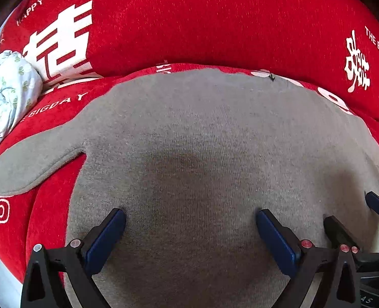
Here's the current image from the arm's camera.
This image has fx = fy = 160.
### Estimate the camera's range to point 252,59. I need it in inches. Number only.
11.4

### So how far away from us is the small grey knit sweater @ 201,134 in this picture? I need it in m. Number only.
0.153

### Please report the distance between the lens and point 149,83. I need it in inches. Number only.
8.9

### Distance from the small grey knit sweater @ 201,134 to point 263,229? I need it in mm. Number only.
103

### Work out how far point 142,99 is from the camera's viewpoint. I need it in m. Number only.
0.198

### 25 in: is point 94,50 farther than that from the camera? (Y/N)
N

